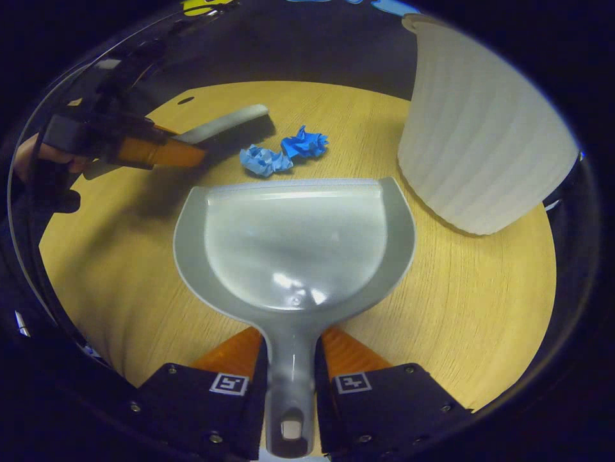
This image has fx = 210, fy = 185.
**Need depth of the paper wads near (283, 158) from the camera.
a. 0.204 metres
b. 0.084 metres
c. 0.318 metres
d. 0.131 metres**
a. 0.204 metres

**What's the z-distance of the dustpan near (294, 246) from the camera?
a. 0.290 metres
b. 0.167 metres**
b. 0.167 metres

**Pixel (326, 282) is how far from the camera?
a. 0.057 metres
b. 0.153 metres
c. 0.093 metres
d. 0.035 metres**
b. 0.153 metres

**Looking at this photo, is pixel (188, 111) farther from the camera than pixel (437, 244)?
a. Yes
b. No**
a. Yes

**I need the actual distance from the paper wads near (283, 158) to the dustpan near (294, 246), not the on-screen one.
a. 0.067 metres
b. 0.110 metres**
b. 0.110 metres

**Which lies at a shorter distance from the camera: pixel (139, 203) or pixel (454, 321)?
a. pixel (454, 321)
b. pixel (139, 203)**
a. pixel (454, 321)

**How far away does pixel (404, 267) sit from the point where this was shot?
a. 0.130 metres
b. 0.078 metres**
a. 0.130 metres

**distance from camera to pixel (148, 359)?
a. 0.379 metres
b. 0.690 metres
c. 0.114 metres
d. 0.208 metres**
c. 0.114 metres

